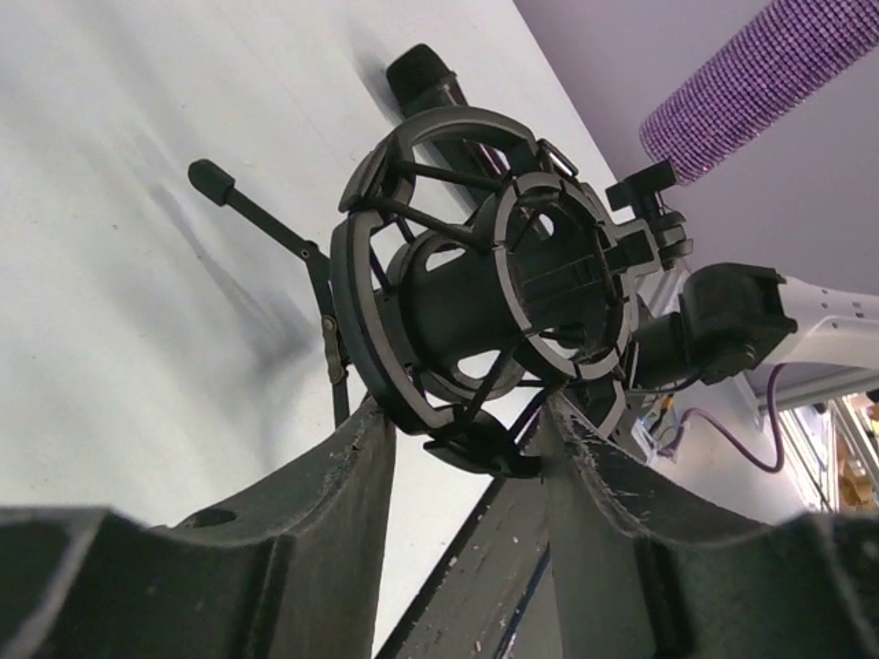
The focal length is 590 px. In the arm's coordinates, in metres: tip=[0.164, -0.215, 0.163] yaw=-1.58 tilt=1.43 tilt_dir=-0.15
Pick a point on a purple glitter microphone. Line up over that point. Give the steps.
Purple glitter microphone: pixel (804, 40)
Where the gripper would land: (468, 405)
Gap right in the picture ≈ 0.084 m
Gap up in the picture ≈ 0.141 m
Picture right, in the arm's axes = (cos(yaw), sin(yaw)) = (cos(-1.58), sin(-1.58)) = (-0.009, -1.000)
Picture up, in the arm's axes = (-sin(yaw), cos(yaw)) = (1.000, -0.009)
Move = gap right × picture right + gap up × picture up = 0.084 × (-0.009, -1.000) + 0.141 × (1.000, -0.009) = (0.140, -0.085) m
New position = tip + move = (0.164, -0.215) + (0.140, -0.085) = (0.304, -0.300) m
Length of the move = √(0.140² + (-0.085)²) = 0.164 m
Lined up already (within 0.02 m)? 0.164 ≥ 0.02, so no
